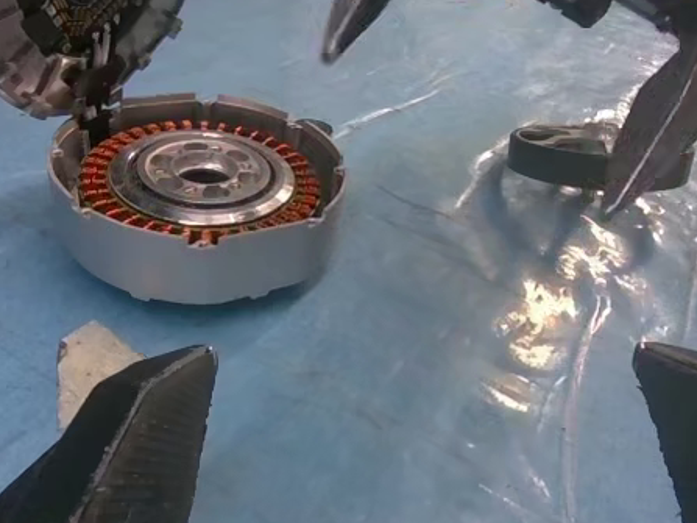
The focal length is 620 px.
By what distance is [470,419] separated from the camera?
0.175m

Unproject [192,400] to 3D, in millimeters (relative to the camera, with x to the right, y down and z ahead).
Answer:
(-24, 21, 92)

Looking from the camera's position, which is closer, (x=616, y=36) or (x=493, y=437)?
(x=493, y=437)

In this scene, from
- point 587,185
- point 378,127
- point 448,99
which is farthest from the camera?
point 448,99

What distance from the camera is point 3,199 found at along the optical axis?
23.0 centimetres

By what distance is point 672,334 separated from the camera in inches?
8.64

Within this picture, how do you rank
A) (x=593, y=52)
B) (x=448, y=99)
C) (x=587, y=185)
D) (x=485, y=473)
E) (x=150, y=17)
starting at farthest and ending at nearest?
(x=593, y=52) > (x=448, y=99) > (x=587, y=185) > (x=150, y=17) > (x=485, y=473)

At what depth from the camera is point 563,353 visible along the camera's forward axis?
8.00 inches

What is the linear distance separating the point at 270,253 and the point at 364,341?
0.137 ft

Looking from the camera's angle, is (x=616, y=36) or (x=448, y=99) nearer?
(x=448, y=99)

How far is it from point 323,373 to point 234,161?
0.266 feet

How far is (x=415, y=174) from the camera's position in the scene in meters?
0.290

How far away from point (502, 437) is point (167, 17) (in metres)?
0.178

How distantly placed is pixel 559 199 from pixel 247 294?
17.2 centimetres

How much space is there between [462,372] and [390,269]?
5.3 cm

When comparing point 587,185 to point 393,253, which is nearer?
point 393,253

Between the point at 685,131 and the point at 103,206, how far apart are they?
0.516 ft

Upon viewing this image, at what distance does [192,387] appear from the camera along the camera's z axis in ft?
0.302

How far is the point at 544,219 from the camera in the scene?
27.4cm

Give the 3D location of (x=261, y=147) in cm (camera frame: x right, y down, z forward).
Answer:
(-3.1, -4.0, 22.4)

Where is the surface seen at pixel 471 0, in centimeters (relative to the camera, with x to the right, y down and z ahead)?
(11.2, -23.4, 56.5)

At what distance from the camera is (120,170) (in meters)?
0.197

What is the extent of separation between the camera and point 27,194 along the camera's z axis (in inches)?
9.24
